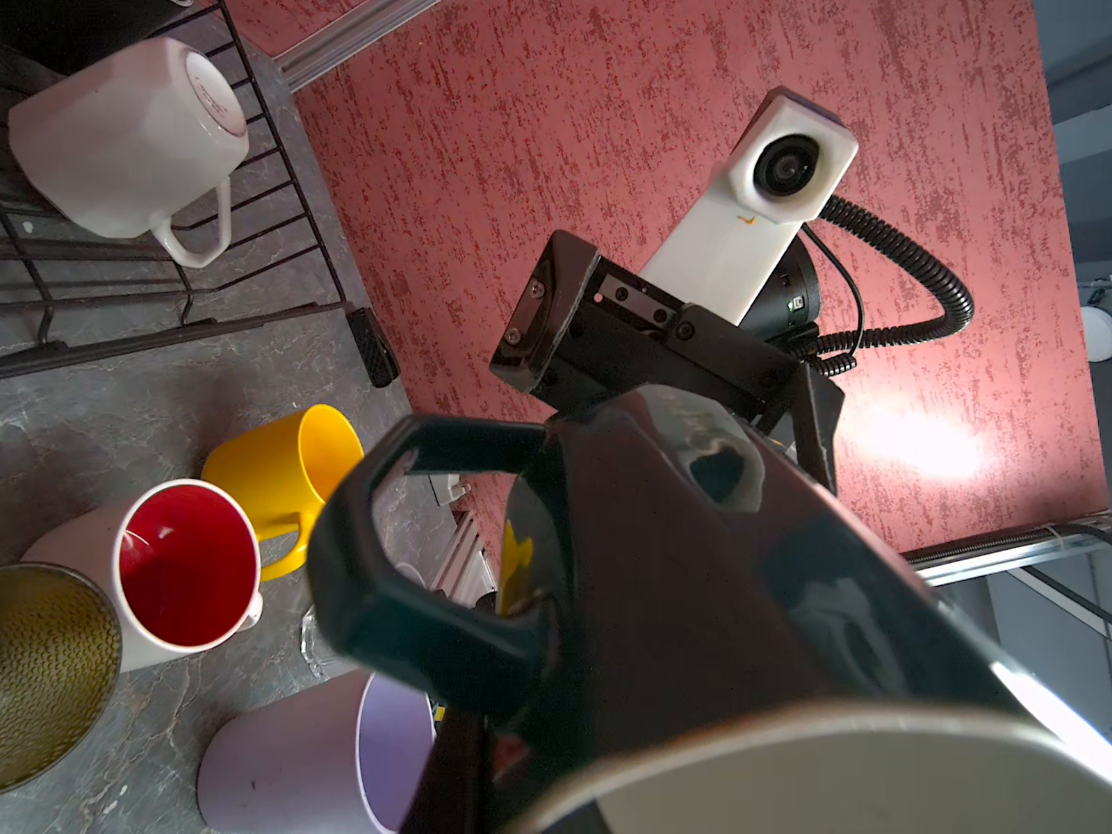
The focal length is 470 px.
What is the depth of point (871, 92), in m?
0.625
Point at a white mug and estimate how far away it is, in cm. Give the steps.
Location: (128, 137)
Opposite edges: (61, 211), (243, 115)
Size in the image = √((243 - 61)² + (211 - 115)²) = 206 px
Physical size ≈ 12.4 cm
Distance from the camera = focal length × physical size / size in the image = 470 × 12.4 / 206 = 28.3 cm
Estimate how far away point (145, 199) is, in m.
0.300
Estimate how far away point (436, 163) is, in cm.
73.8
